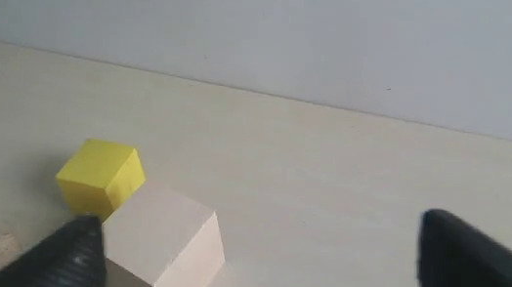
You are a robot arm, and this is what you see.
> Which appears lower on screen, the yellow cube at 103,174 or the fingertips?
the fingertips
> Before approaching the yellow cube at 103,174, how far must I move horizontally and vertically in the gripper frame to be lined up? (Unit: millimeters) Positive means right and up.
(-151, -152)
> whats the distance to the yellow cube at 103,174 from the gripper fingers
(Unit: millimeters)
394
